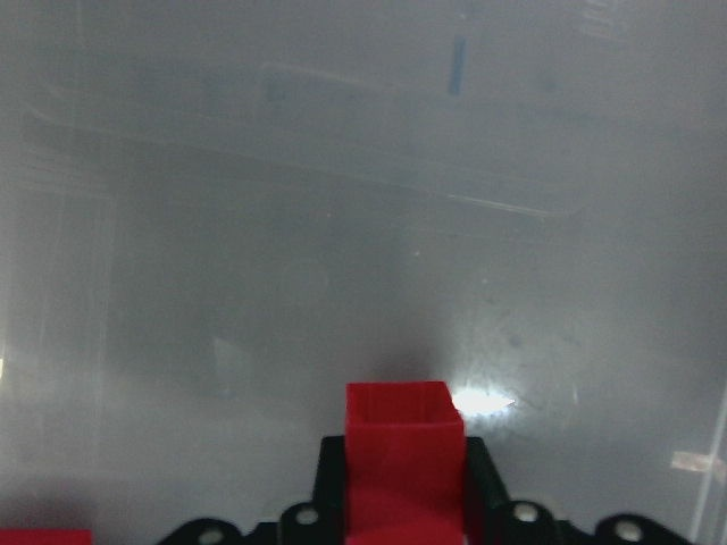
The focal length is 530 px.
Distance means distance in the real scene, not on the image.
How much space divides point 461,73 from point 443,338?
8.5cm

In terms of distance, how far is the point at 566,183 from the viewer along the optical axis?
17.2 centimetres

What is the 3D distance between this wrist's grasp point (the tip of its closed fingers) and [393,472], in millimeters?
22

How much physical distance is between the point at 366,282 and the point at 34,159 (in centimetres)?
10.6

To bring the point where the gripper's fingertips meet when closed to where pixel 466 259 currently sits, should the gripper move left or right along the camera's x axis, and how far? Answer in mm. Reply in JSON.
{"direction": "right", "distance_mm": 20}

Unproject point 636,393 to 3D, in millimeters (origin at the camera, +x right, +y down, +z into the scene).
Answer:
(95, 43, 185)

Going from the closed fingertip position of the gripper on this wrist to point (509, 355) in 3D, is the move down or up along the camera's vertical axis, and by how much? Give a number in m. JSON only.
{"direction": "up", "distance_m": 0.030}

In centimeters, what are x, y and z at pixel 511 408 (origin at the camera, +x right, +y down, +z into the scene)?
(5.0, 4.7, 18.1)

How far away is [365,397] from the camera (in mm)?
154

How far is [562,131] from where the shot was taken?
0.170m

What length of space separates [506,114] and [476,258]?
4.7cm

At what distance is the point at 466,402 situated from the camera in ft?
0.589

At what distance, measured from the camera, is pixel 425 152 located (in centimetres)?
16.7

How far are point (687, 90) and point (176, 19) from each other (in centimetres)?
16.3

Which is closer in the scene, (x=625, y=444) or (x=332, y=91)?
(x=332, y=91)

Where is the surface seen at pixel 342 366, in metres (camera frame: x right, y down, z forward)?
(-0.008, 0.031, 0.173)

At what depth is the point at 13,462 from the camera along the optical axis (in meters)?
0.166

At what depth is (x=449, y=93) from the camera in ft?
0.540

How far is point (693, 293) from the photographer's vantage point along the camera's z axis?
18.2 centimetres

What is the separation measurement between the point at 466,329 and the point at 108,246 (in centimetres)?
11.7

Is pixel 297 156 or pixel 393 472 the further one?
pixel 297 156

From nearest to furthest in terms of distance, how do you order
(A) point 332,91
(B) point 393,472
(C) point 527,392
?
1. (B) point 393,472
2. (A) point 332,91
3. (C) point 527,392

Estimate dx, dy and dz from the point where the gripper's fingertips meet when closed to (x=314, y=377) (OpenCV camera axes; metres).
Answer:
(-0.030, -0.024, 0.012)

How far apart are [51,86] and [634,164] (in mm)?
183

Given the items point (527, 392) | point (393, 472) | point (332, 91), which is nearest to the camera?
point (393, 472)

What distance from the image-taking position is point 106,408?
16.7cm

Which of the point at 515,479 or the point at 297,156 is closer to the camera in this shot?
the point at 297,156
